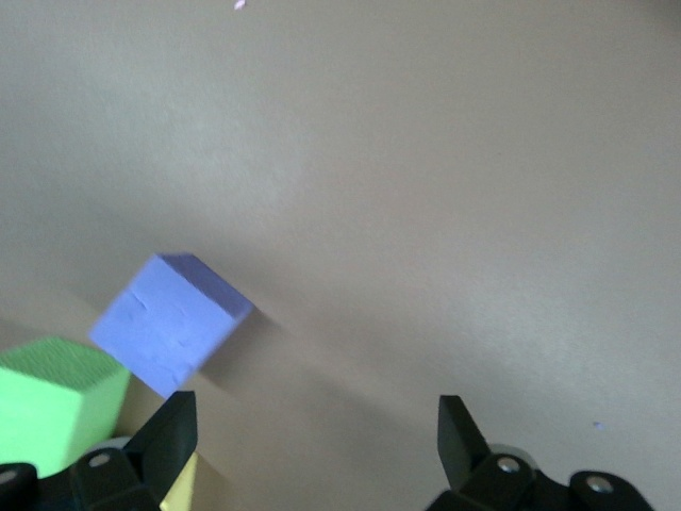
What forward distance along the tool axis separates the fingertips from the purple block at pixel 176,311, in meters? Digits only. 0.073
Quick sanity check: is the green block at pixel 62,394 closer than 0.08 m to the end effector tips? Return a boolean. False
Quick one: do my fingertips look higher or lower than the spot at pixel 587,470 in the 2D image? Higher
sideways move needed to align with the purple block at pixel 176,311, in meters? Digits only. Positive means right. -0.086
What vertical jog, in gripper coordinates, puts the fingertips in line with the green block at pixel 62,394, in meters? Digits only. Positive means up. -0.021
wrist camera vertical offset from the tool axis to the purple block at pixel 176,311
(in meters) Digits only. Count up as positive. +0.027
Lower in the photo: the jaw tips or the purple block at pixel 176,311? The jaw tips
